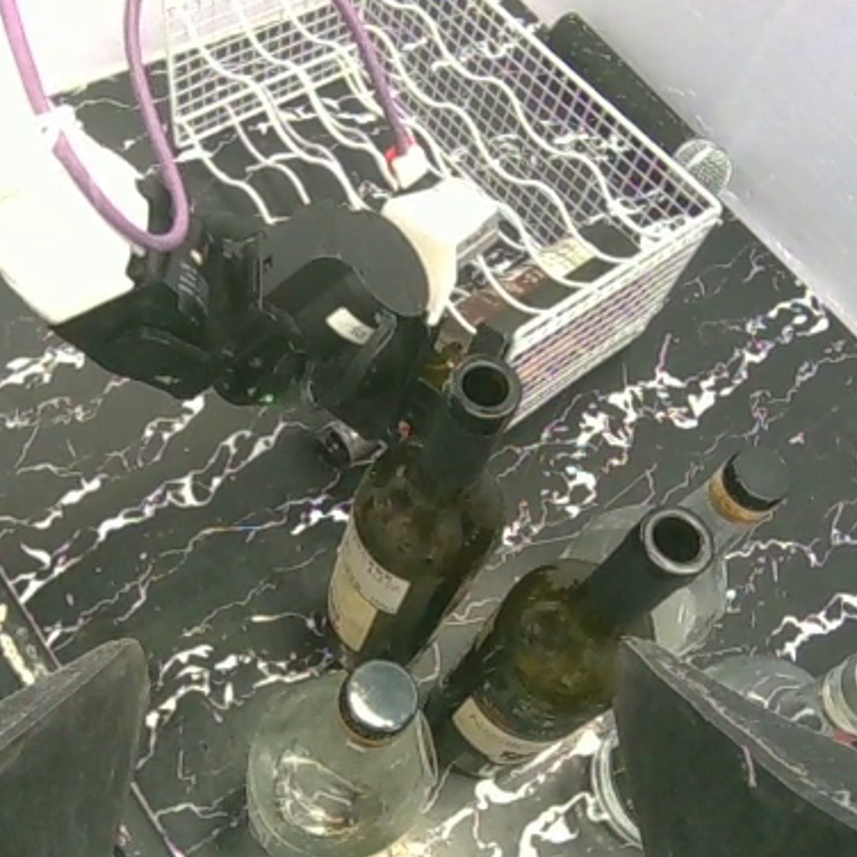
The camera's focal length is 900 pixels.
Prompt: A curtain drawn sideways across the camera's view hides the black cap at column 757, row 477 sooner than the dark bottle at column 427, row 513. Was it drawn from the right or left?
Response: right

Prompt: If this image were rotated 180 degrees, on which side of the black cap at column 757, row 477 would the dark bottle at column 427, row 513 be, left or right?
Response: right

